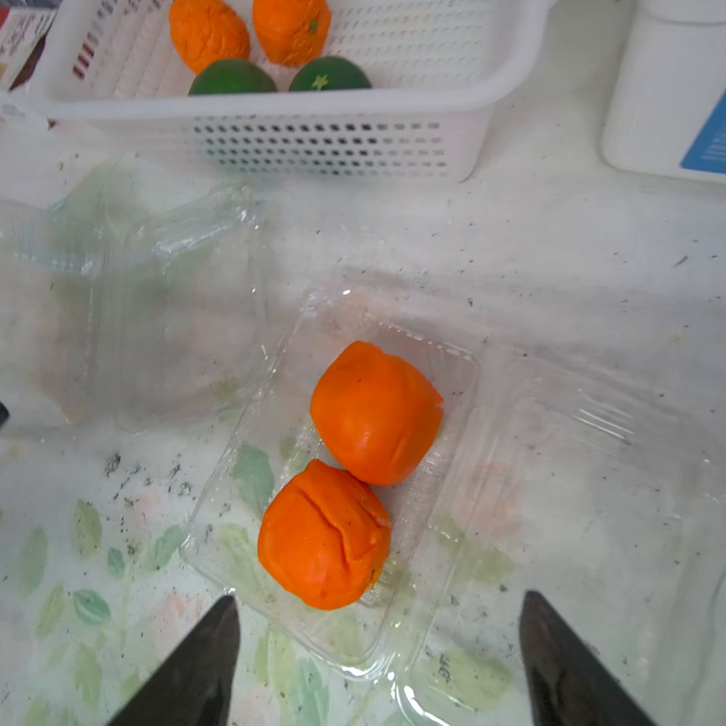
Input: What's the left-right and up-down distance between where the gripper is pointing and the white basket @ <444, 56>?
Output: 5.5 cm right, then 16.1 cm up
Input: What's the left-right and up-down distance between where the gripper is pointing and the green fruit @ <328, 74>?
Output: 3.8 cm left, then 13.9 cm up
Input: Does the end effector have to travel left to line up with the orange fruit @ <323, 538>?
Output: yes
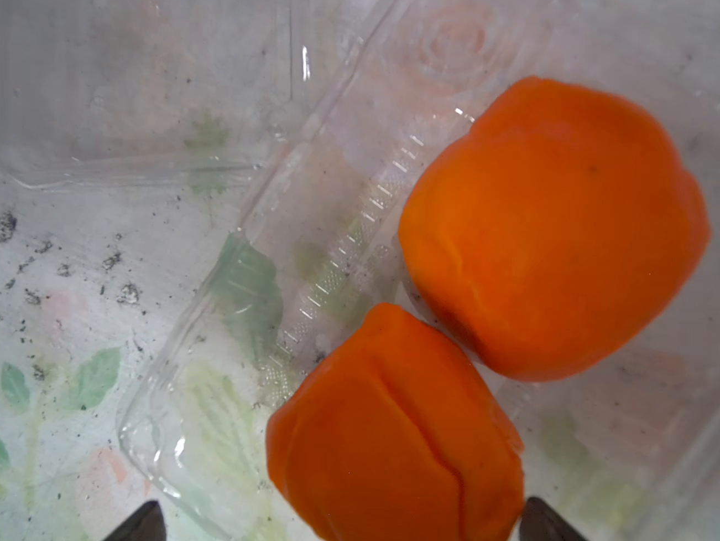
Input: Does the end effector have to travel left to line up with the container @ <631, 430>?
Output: no
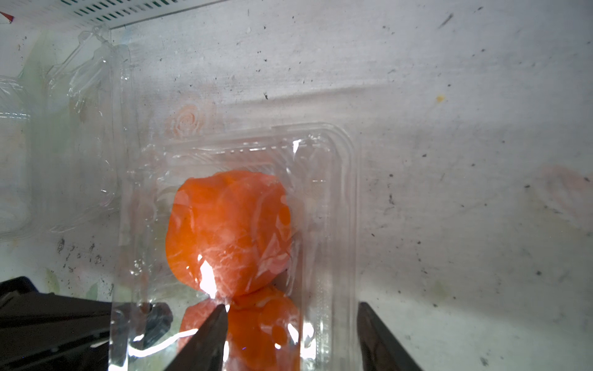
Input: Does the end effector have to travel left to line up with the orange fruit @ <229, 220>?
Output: yes
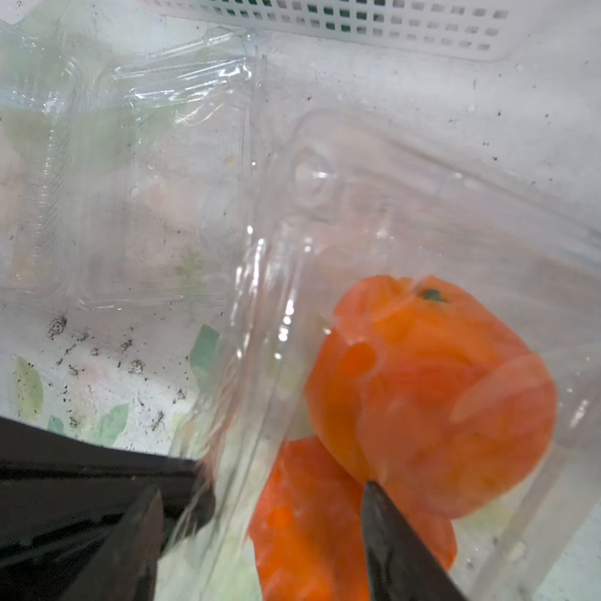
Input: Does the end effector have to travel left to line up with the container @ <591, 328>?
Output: no
